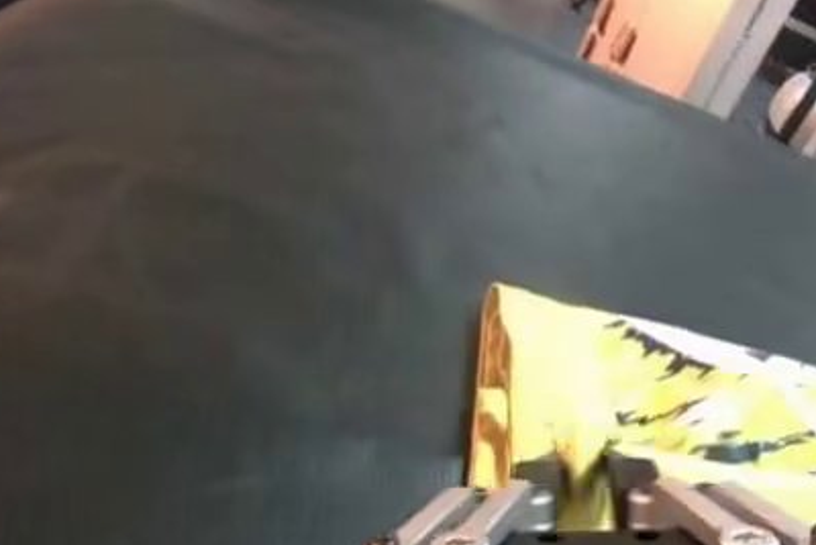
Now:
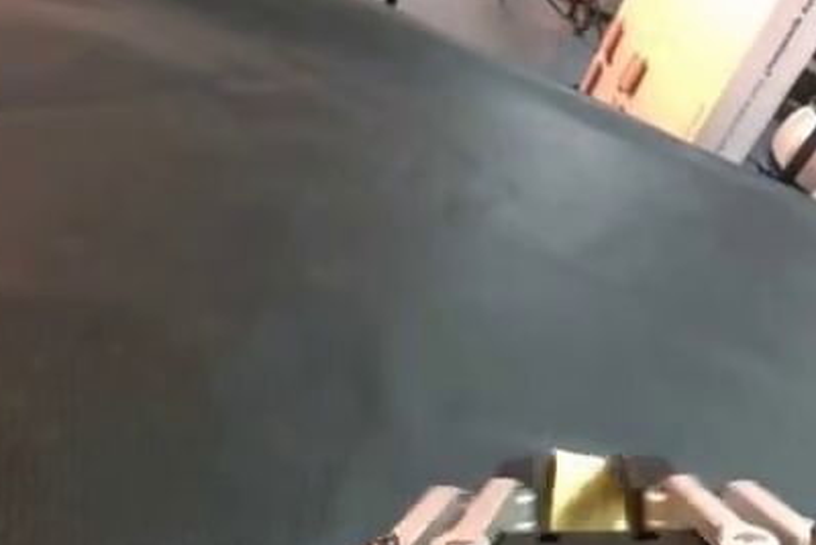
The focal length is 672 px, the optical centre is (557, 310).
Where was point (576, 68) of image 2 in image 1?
[573, 40]
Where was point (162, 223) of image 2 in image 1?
[241, 138]
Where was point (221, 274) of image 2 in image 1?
[286, 172]
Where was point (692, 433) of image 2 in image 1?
[637, 294]
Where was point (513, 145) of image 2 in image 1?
[500, 90]
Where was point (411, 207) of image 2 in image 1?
[419, 132]
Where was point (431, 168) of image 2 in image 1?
[434, 105]
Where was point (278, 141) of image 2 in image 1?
[316, 84]
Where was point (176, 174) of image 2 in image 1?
[246, 106]
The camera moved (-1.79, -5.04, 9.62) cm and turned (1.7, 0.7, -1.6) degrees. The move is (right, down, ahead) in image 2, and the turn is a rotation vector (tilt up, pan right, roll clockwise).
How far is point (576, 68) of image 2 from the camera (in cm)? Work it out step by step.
In image 1: (573, 40)
Lens distortion: small
Without the rotation = (573, 40) rotated by (-1.7, -0.7, 1.6) degrees = (572, 63)
Shift in y = 63 - 68 = -5 px, too small to triangulate
Depth by eye ~ 290.8 cm
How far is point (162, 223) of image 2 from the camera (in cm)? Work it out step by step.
In image 1: (241, 138)
Lens distortion: small
Without the rotation = (241, 138) rotated by (-1.7, -0.7, 1.6) degrees = (238, 149)
Shift in x = 238 - 162 = 76 px
Pixels from centre = 238 - 557 = -319 px
Depth = (focal length * move right - pixels from centre * move ahead) / shift = (672 * (-1.79) - (-319) * 9.62) / 76 = (-1202.88 - (-3068.78)) / 76 = 1865.9 / 76 = 24.6 cm
